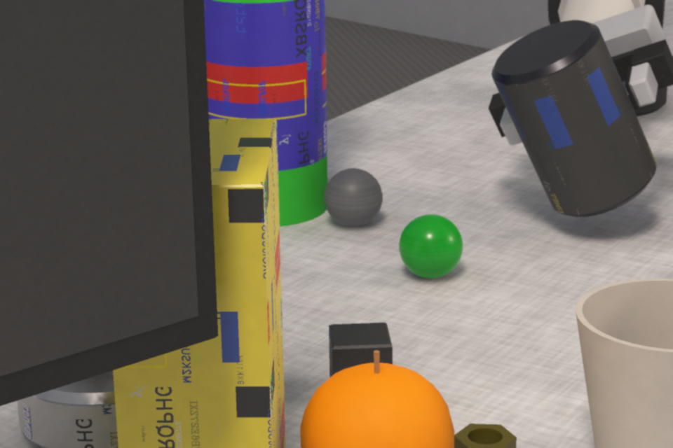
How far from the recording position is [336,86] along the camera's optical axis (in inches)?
202.84

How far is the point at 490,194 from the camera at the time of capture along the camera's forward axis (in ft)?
3.686

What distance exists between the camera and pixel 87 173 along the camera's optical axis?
1.794 feet

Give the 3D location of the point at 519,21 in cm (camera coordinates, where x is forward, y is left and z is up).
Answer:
(549.5, -64.6, 71.5)

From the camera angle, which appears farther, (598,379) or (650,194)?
(650,194)

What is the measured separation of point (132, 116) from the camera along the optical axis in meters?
0.552

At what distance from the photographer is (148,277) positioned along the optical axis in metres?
0.575

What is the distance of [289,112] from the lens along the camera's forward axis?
3.418 feet

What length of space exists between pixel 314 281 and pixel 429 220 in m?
0.081

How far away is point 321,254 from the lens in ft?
3.326

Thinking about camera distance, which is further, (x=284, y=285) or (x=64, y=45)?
(x=284, y=285)

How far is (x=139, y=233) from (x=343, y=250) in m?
0.459

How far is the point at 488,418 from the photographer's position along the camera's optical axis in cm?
78.9

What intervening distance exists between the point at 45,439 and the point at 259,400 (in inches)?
6.31

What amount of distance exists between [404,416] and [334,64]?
4.817 m

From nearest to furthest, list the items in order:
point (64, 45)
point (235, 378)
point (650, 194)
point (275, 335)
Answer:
1. point (64, 45)
2. point (235, 378)
3. point (275, 335)
4. point (650, 194)

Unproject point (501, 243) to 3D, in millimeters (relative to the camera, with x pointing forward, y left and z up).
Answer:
(1029, -109, -13)
